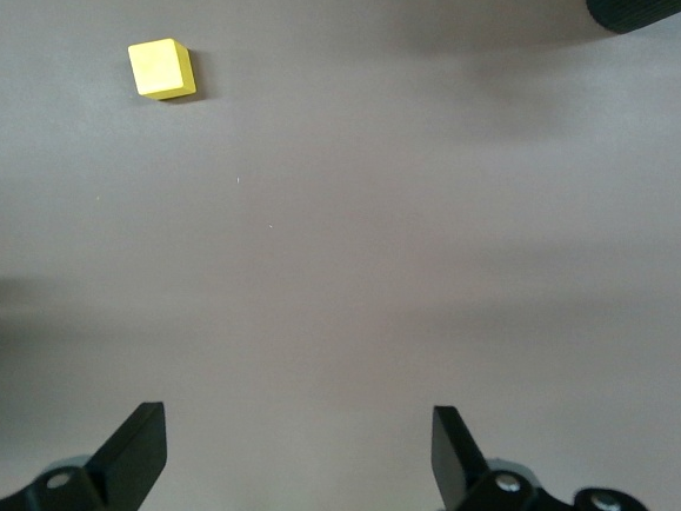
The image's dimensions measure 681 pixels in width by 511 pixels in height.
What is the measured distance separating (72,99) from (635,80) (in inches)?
25.55

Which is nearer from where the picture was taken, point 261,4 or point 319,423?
point 261,4

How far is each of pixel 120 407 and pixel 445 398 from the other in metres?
0.43

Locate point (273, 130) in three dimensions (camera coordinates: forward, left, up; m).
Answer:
(0.527, 0.078, 0.146)

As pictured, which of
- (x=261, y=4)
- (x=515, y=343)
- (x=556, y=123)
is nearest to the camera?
(x=261, y=4)

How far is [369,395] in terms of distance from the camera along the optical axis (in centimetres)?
60.5

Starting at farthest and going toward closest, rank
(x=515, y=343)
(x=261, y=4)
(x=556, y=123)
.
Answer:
1. (x=515, y=343)
2. (x=556, y=123)
3. (x=261, y=4)

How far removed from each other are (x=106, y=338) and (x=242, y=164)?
0.29 metres

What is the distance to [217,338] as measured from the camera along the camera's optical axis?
58.3cm

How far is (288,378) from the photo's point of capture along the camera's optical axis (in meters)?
0.60

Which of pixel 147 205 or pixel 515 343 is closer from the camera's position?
pixel 147 205

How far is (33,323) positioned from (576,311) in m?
0.70

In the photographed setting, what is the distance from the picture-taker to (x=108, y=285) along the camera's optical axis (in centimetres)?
56.6

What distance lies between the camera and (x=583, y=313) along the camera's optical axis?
583 millimetres

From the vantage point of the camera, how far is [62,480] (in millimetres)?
105

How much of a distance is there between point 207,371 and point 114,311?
0.14 m

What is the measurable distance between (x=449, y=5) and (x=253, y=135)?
263mm

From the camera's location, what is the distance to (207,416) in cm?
60.9

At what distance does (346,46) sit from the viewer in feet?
1.66

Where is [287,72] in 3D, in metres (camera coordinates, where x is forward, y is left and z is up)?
(0.512, 0.060, 0.208)

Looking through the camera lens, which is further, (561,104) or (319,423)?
(319,423)

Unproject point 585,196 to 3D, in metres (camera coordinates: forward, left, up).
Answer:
(0.549, -0.295, 0.072)

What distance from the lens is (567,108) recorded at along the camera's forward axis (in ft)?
1.73
